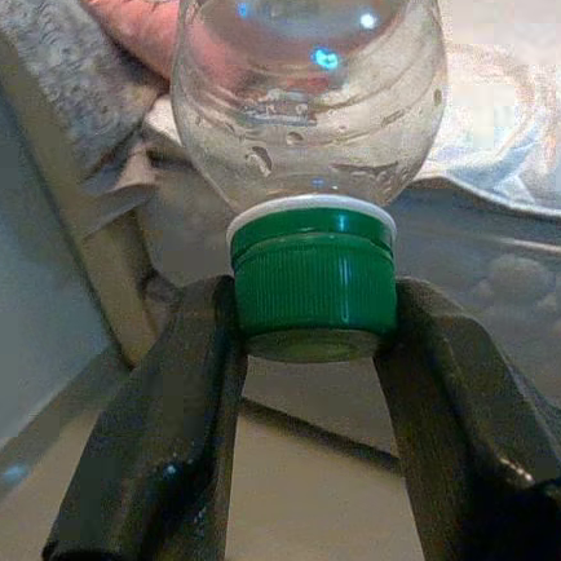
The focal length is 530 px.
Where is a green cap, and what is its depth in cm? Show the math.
Position in the image: (313, 266)
Opposite edges: (233, 265), (393, 265)
Span in the image = 393 - 233 = 160 px
True span ≈ 2.7 cm
Distance from the camera = focal length · true span / span in the image = 530 · 2.7 / 160 = 8.9 cm
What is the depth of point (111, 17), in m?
0.770
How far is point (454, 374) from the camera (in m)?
0.067
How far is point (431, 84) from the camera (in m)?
0.111
